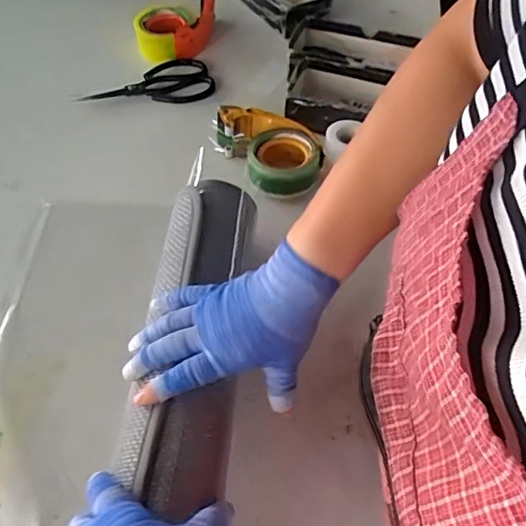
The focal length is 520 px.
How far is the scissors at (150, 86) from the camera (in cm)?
84.0
